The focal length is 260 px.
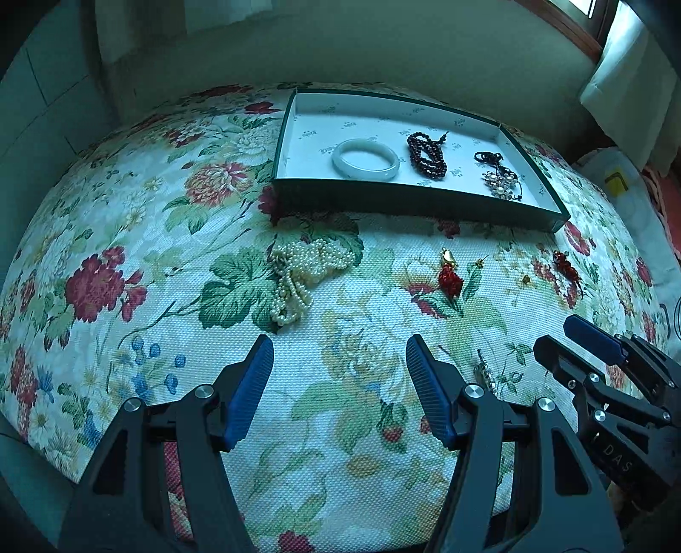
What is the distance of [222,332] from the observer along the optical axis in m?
0.156

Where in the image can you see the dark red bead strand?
[427, 150]

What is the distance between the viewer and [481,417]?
2.41 inches

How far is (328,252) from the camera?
18.9 cm

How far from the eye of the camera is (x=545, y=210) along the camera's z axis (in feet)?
0.686

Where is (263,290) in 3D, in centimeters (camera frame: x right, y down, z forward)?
(-5.2, 1.1, 17.4)

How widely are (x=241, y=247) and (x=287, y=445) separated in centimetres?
14.2

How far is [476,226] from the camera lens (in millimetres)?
229

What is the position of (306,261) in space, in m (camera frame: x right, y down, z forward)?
(-0.022, -0.009, 0.171)

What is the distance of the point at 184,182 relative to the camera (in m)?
0.224

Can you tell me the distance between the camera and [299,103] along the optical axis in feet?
0.989

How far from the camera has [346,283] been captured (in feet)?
0.601

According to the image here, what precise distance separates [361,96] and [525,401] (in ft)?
1.283

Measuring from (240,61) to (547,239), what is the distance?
0.631 metres

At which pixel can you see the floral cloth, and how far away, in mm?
(127, 238), 183 mm

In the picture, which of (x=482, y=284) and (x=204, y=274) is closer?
(x=204, y=274)

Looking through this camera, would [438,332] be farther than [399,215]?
No

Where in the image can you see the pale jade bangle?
[365, 158]

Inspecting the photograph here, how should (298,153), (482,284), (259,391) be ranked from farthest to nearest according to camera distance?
(298,153), (482,284), (259,391)

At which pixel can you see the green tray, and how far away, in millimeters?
(408, 199), 205 millimeters

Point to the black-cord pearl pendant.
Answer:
(500, 179)

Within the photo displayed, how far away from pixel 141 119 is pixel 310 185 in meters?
0.474
